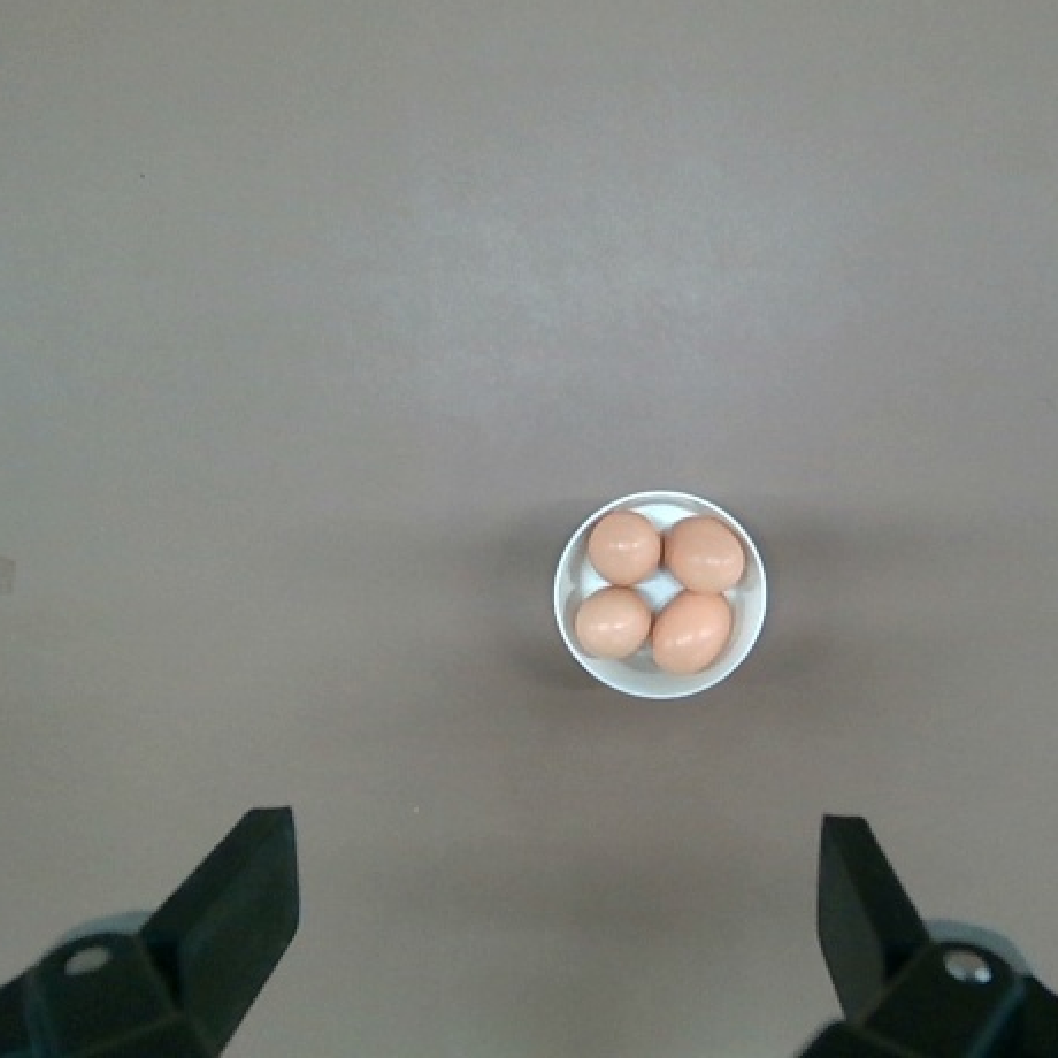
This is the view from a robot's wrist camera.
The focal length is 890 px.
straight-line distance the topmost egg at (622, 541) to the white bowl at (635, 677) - 3.4 inches
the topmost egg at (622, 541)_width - 1.6 inches
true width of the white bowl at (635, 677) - 4.7 inches
